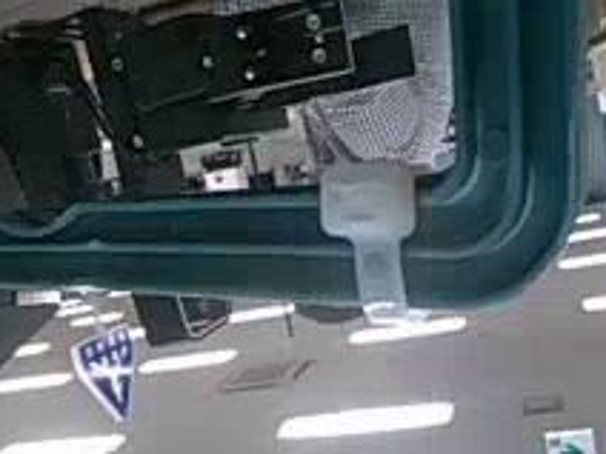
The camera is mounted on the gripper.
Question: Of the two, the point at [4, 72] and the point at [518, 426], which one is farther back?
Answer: The point at [518, 426].

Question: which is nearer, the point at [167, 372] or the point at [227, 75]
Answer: The point at [227, 75].

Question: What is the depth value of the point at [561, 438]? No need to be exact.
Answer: Approx. 10 feet.

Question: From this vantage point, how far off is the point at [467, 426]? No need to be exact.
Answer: Approx. 11 feet.

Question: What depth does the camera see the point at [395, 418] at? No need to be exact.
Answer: Approx. 12 feet.

